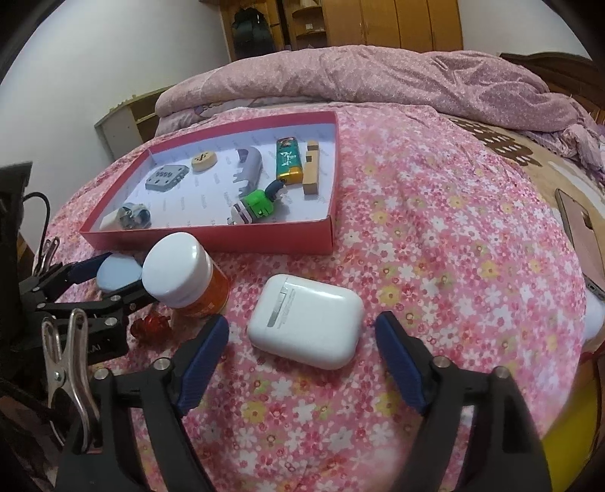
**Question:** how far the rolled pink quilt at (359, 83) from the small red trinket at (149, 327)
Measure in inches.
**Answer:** 27.9in

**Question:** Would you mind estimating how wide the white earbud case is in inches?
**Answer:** 2.1in

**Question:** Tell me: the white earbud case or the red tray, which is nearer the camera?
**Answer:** the white earbud case

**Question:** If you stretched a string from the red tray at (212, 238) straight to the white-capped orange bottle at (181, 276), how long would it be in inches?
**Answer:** 1.8in

